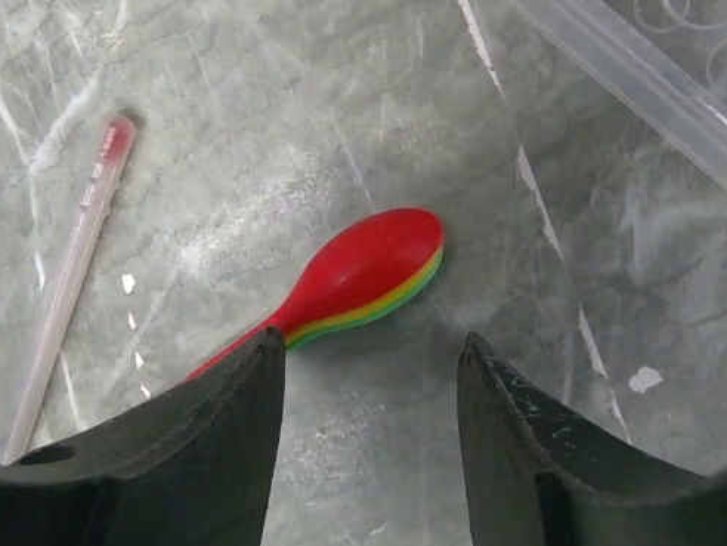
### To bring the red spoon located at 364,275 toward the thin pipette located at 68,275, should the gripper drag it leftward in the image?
Yes

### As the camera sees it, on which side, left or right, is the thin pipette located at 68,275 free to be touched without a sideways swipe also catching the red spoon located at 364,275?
Left

